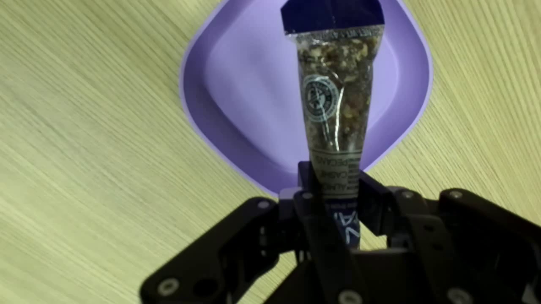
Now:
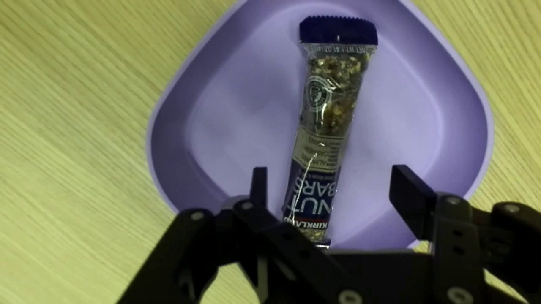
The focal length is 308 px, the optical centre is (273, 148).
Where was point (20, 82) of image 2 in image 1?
[59, 20]
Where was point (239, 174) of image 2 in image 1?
[244, 109]
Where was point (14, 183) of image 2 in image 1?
[43, 113]
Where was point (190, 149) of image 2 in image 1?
[206, 86]
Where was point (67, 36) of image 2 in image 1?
out of view
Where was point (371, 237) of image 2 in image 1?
hidden
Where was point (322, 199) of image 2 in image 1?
moved
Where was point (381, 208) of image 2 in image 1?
hidden
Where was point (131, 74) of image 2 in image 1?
[161, 19]
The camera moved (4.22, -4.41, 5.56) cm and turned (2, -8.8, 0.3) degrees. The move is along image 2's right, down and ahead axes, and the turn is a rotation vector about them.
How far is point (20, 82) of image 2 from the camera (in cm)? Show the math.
Match in image 1: (59, 20)
Lens distortion: small
Corrected for the turn = (59, 20) rotated by (-2, 8.8, -0.3) degrees = (124, 44)
Disparity in x = 124 - 20 = 104 px
Pixels from centre = 124 - 273 = -149 px
Depth = (focal length · move right - pixels from centre · move ahead) / disparity = (308 · 4.22 - (-149) · 5.56) / 104 = (1299.76 - (-828.44)) / 104 = 2128.2 / 104 = 20.5 cm
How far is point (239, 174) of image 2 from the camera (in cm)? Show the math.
Match in image 1: (244, 109)
Lens distortion: small
Corrected for the turn = (244, 109) rotated by (-2, 8.8, -0.3) degrees = (291, 120)
Disparity in y = 120 - 174 = -54 px
Pixels from centre = 120 - 148 = -28 px
Depth = (focal length · move down - pixels from centre · move ahead) / disparity = (308 · (-4.41) - (-28) · 5.56) / (-54) = (-1358.28 - (-155.68)) / (-54) = -1202.6 / (-54) = 22.3 cm
